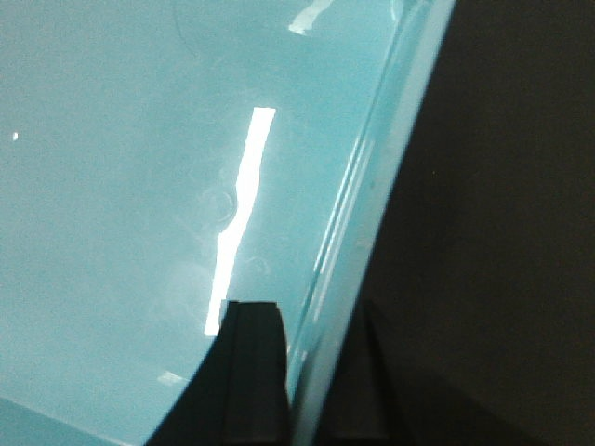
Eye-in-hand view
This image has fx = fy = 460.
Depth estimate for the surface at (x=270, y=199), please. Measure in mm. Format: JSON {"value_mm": 201}
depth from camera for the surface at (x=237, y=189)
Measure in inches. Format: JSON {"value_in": 7.9}
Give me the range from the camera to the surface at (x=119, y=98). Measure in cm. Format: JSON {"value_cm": 20.6}
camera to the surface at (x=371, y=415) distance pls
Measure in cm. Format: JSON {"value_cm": 7.5}
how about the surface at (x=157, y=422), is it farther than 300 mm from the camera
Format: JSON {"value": false}
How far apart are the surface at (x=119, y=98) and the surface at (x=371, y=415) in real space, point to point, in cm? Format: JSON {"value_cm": 18.0}
